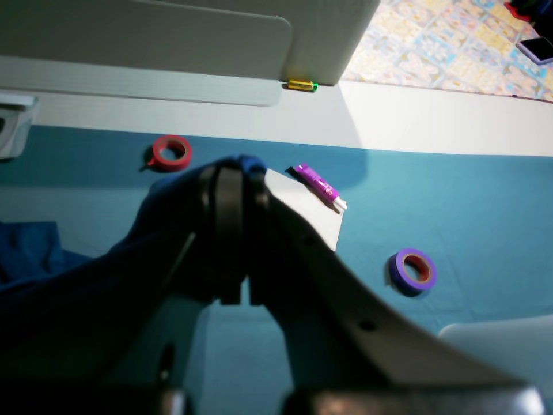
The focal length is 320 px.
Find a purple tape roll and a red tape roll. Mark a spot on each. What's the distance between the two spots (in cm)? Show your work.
Purple tape roll: pixel (412, 271), depth ≈ 37.9 cm
Red tape roll: pixel (171, 151), depth ≈ 41.2 cm
Difference in the image plane ≈ 33.2 cm
Depth difference = 41.2 - 37.9 = 3.3 cm
Distance = √(difference in the image plane² + depth difference²) = √(33.2² + 3.3²) = 33.4 cm
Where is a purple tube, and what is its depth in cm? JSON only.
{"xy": [319, 185], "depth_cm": 41.9}
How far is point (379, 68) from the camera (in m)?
0.608
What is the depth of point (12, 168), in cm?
36.0
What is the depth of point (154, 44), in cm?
45.3
